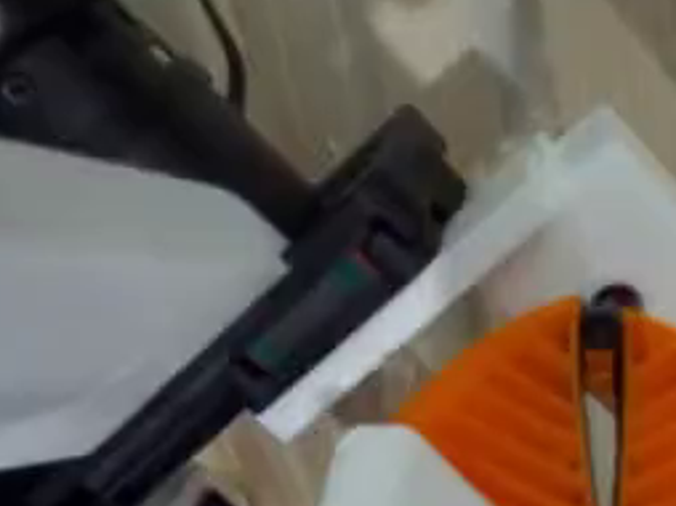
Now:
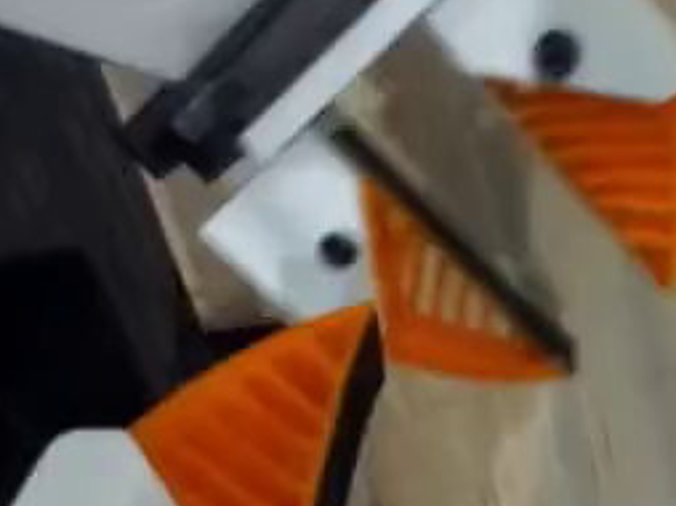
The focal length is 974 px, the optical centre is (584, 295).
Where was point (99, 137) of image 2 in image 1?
hidden
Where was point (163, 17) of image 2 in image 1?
[70, 413]
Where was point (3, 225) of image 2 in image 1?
out of view
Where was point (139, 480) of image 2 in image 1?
on the gripper
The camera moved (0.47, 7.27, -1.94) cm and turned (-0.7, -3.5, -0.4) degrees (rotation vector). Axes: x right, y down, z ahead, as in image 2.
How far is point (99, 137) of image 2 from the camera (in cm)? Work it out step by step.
Match in image 1: hidden, so can't triangulate
Depth by eye ≈ 125.9 cm
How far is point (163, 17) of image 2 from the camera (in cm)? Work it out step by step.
Match in image 1: (70, 413)
Lens distortion: small
With the camera's turn undone = (70, 413) rotated by (0.7, 3.5, 0.4) degrees = (144, 394)
Parallax in y = 394 - 17 = 377 px
Pixels from centre = 394 - 295 = 99 px
Depth = (focal length × move down - pixels from centre × move ahead) / parallax = (974 × 7.27 - 99 × (-1.94)) / 377 = (7080.98 - (-192.06)) / 377 = 7273.04 / 377 = 19.3 cm
